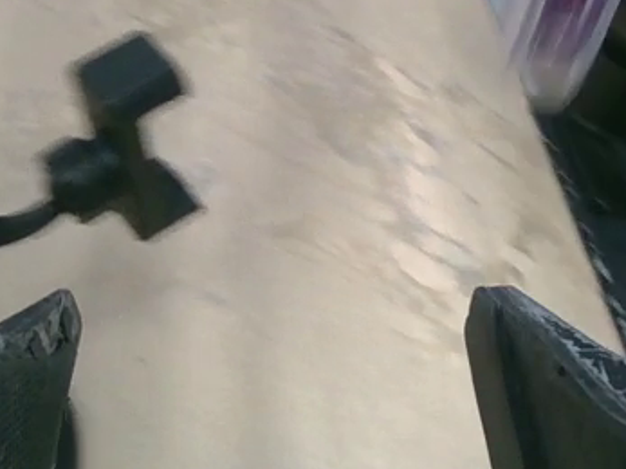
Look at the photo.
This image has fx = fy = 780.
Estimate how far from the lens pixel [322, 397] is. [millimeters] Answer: roughly 373 mm
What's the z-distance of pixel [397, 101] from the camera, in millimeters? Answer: roughly 548 mm
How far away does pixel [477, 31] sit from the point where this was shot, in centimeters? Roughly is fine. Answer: roughly 64 cm
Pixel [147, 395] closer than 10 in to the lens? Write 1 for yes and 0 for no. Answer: 0
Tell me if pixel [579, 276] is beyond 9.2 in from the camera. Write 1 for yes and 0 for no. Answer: 1
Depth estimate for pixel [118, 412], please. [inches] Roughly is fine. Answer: roughly 14 in
